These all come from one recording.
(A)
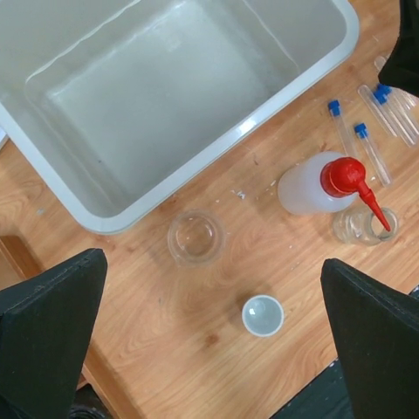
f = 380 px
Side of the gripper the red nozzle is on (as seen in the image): right
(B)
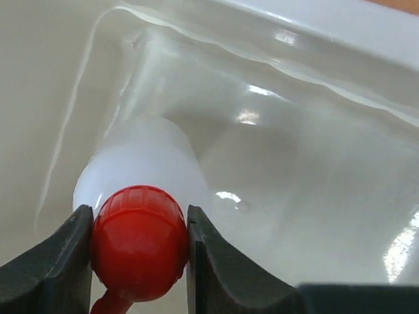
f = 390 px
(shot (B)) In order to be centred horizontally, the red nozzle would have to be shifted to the right.
